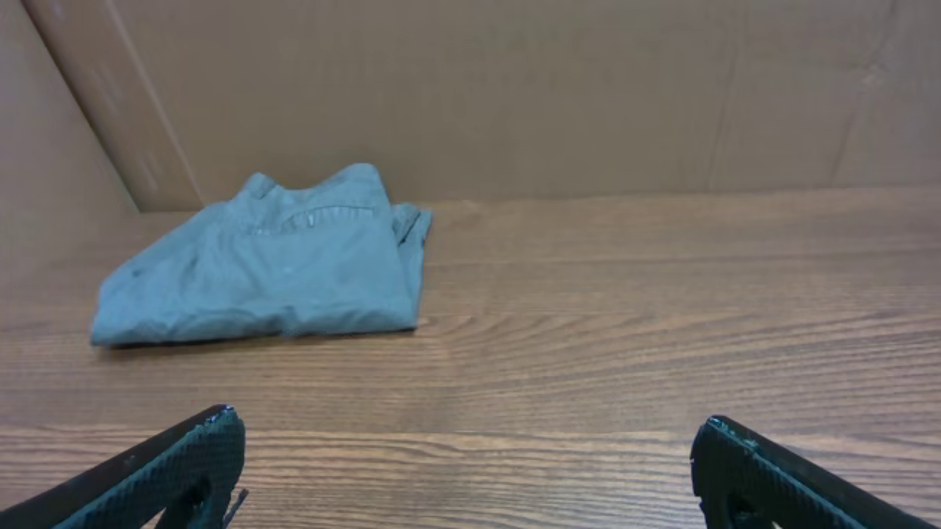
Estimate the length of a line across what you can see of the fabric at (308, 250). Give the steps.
Actual span: about 27.7 cm
Opposite edges: (130, 260), (422, 245)
Apparent span = sqrt((422 - 130)^2 + (260 - 245)^2) = 292 px
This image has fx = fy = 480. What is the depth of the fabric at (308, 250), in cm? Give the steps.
Depth = focal length * actual span / apparent span = 480 * 27.7 / 292 = 45.5 cm
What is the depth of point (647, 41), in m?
0.498
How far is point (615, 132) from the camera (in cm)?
55.2
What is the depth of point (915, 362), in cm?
32.3
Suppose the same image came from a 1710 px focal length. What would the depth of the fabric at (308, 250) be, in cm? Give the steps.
Depth = focal length * actual span / apparent span = 1710 * 27.7 / 292 = 162.2 cm
